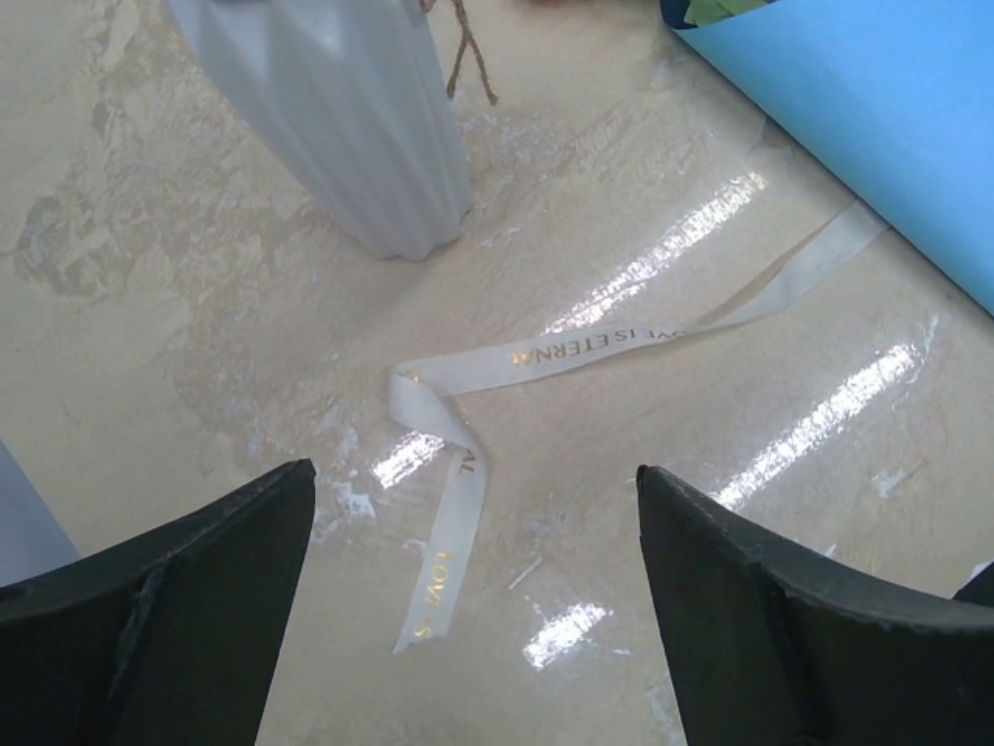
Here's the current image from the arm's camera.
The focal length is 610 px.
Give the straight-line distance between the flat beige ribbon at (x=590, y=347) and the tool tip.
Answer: Something like 22.4 cm.
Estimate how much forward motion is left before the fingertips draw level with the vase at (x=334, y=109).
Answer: Approximately 12.3 cm.
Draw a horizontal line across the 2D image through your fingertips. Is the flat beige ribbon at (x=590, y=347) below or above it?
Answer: In the 2D image, the flat beige ribbon at (x=590, y=347) is above the fingertips.
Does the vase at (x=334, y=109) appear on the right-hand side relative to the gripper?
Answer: No
